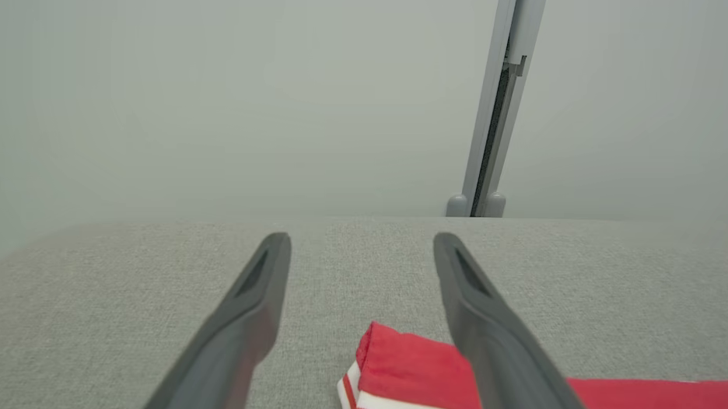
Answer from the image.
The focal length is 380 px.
- the spot at pixel x=495, y=304 distance from lens (cm): 7.8
- depth to the spot at pixel x=285, y=218 (cm): 44.2
- dist the spot at pixel x=644, y=354 to the spot at pixel x=470, y=104 (cm): 54.2
- viewer distance to the spot at pixel x=644, y=354 (cm): 24.3
- Distance (the spot at pixel x=718, y=297, the spot at pixel x=133, y=17) (cm): 83.7
- closest between the spot at pixel x=718, y=297 and the spot at pixel x=470, y=104: spot at pixel x=718, y=297
